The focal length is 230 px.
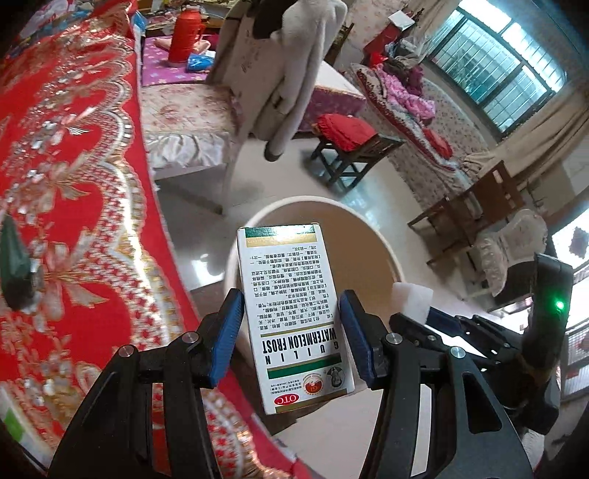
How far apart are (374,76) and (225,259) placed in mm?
2297

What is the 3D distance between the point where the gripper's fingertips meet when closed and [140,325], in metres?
0.11

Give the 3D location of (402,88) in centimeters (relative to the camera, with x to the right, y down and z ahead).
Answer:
(114.8, -158.4, 175.0)

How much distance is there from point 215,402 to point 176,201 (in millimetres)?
1023

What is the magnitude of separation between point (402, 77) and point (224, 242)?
2409 mm

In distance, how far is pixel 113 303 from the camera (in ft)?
0.42

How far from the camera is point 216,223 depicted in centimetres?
101.6

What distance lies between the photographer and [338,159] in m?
1.51

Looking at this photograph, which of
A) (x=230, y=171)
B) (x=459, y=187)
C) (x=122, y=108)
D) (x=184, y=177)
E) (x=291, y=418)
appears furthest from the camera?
(x=459, y=187)

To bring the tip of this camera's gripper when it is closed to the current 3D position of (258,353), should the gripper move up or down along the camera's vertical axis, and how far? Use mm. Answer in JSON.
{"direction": "down", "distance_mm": 20}

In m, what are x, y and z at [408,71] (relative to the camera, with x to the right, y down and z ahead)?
(1.283, -1.855, 1.708)

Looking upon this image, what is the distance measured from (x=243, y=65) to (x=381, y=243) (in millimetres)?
720

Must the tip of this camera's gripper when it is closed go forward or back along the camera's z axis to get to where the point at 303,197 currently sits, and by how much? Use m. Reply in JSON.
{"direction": "forward", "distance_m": 0.178}

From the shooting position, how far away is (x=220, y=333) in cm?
8.3

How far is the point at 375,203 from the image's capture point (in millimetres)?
1594

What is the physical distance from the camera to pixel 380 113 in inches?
72.33

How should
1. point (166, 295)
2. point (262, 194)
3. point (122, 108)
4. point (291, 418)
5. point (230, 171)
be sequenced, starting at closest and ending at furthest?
1. point (166, 295)
2. point (122, 108)
3. point (291, 418)
4. point (230, 171)
5. point (262, 194)

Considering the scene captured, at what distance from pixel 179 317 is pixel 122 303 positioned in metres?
0.05

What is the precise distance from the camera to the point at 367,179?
169.1cm

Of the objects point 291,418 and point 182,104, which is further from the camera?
point 182,104

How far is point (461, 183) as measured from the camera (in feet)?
4.86

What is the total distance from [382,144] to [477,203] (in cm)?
108.2

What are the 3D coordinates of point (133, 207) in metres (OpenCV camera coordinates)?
(-0.141, -0.031, 0.167)

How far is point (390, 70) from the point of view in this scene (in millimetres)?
1706

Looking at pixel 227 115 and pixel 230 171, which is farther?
pixel 230 171

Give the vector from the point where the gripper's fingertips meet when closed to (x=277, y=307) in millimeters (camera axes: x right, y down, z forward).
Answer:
(-7, -1, -18)

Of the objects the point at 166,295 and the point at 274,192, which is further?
the point at 274,192
